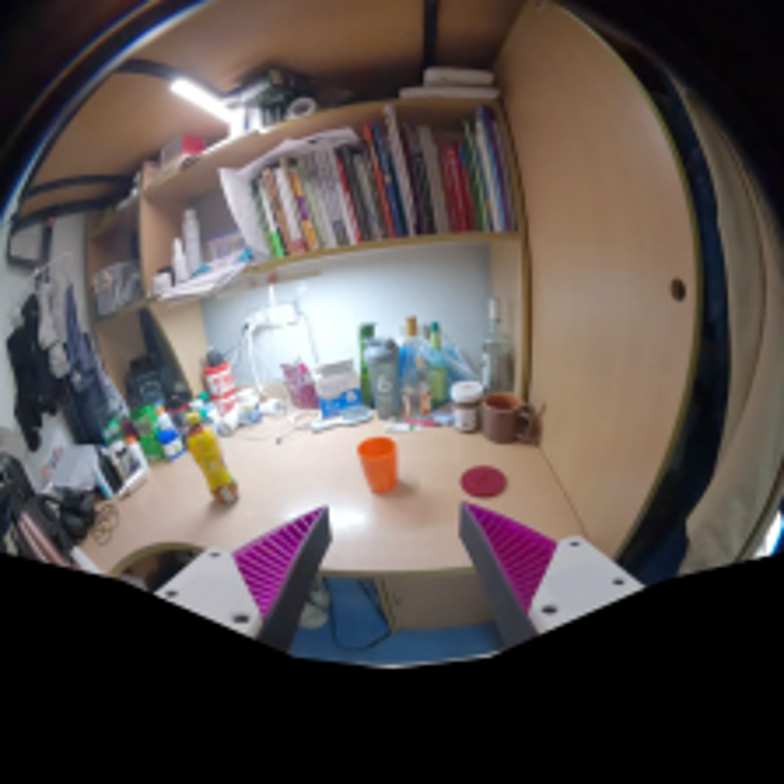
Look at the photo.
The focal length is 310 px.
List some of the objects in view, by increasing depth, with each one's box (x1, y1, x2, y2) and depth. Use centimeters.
- book: [416, 126, 452, 234], 49.3 cm
- book: [385, 105, 416, 234], 53.7 cm
- book: [280, 158, 322, 252], 53.8 cm
- book: [336, 147, 371, 242], 53.9 cm
- book: [312, 150, 350, 245], 54.3 cm
- orange plastic cup: [357, 438, 399, 494], 55.0 cm
- book: [354, 150, 385, 242], 57.3 cm
- dark red round coaster: [462, 466, 508, 497], 58.3 cm
- book: [273, 164, 308, 256], 62.1 cm
- brown mug: [483, 392, 536, 444], 66.2 cm
- white jar: [452, 382, 483, 434], 72.6 cm
- clear glass bottle: [483, 298, 514, 392], 74.8 cm
- gray bottle: [364, 336, 402, 420], 77.7 cm
- green glass bottle: [427, 322, 448, 410], 83.0 cm

